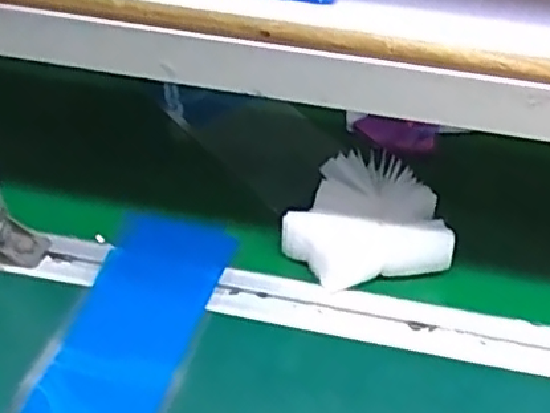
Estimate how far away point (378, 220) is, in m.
0.559
